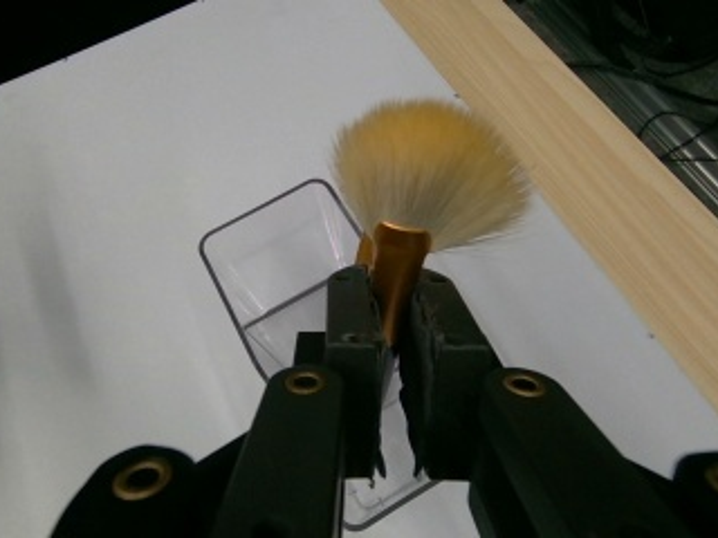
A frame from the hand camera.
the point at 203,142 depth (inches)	13.7
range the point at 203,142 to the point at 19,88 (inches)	6.6
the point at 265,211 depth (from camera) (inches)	8.1
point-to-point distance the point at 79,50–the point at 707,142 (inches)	54.2
